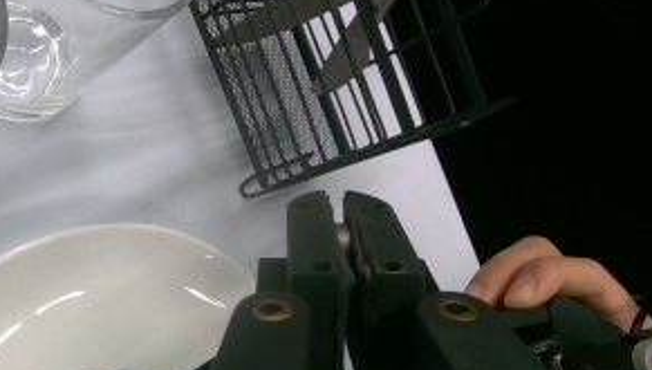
(1) quick check: the spot at (292, 297) or the spot at (491, 292) closer to cam? Reply in plain English.
Solution: The spot at (292, 297) is nearer the lens.
(2) depth from camera for the spot at (48, 319)
[millimetres] Reply in plain English.
Solution: I'd estimate 193 millimetres.
(3) Would you say the spot at (303, 155) or the spot at (137, 229) is farther from the camera? Reply in plain English.
Solution: It's the spot at (303, 155).
